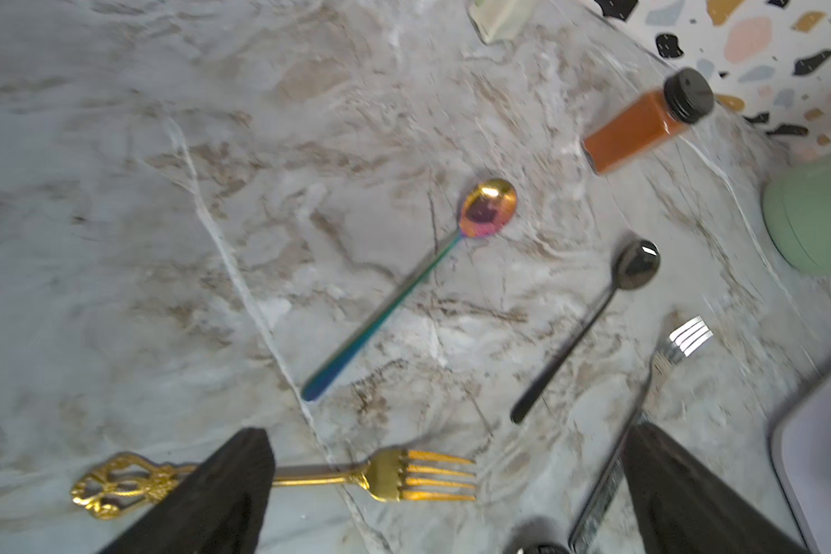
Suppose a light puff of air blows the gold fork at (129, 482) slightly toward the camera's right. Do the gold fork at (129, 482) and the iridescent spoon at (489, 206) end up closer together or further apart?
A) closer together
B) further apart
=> A
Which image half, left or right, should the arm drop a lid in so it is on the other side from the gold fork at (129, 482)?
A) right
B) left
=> A
